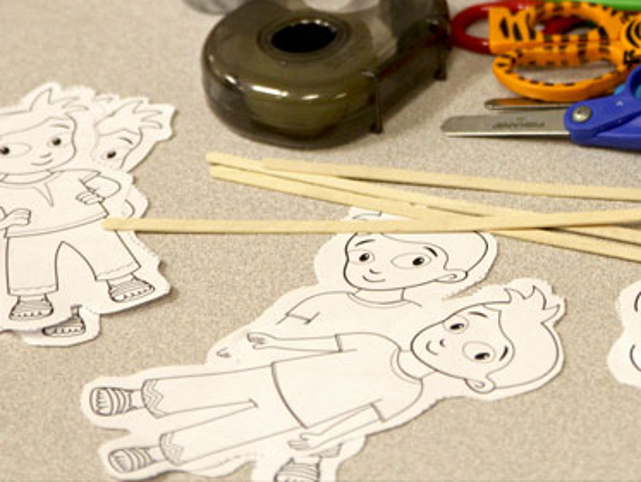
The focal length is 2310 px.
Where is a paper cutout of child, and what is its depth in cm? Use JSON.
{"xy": [119, 157], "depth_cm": 81.4}
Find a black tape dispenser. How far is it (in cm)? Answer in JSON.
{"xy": [327, 61], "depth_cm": 82.1}
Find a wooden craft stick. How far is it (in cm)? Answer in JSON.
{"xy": [380, 224], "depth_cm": 77.9}
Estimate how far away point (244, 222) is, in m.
0.783
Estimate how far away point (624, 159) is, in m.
0.808
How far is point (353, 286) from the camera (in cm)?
75.7
